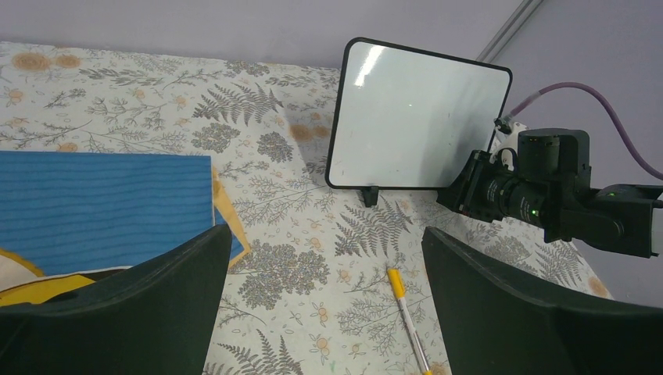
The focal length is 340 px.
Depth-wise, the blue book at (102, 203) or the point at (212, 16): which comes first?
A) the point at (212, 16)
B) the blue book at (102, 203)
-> B) the blue book at (102, 203)
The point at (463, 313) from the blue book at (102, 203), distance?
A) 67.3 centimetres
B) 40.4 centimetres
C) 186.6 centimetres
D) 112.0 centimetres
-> B) 40.4 centimetres
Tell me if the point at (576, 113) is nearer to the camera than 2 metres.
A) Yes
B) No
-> A) Yes
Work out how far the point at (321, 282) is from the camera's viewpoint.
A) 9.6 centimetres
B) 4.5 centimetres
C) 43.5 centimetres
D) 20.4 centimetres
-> C) 43.5 centimetres
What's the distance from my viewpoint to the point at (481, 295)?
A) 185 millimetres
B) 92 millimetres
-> B) 92 millimetres
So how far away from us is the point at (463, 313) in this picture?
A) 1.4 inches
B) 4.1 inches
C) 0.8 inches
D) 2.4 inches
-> B) 4.1 inches
